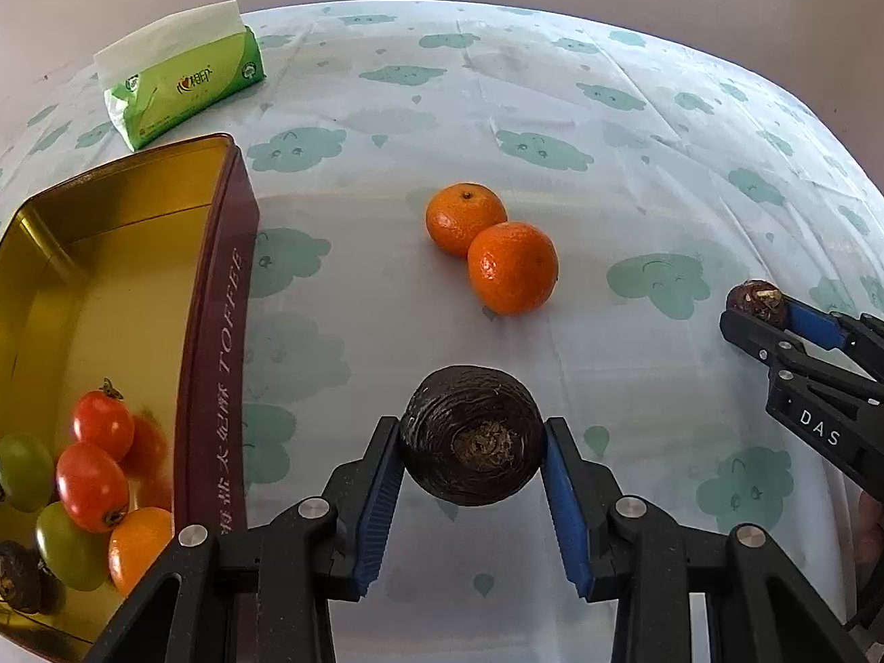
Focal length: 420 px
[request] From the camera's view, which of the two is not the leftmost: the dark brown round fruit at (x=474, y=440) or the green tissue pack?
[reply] The dark brown round fruit
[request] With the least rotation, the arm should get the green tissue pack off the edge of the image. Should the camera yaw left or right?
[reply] Right
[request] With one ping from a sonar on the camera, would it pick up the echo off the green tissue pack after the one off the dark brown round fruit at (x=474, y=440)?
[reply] Yes
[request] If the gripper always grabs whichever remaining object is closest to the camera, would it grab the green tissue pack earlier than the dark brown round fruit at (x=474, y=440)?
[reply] No
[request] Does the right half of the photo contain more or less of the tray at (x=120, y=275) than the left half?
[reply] Less
